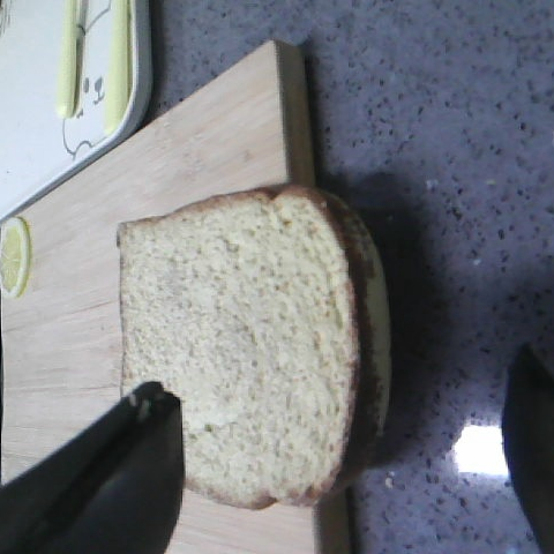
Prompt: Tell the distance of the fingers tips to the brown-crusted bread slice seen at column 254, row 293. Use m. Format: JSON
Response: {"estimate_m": 0.087}

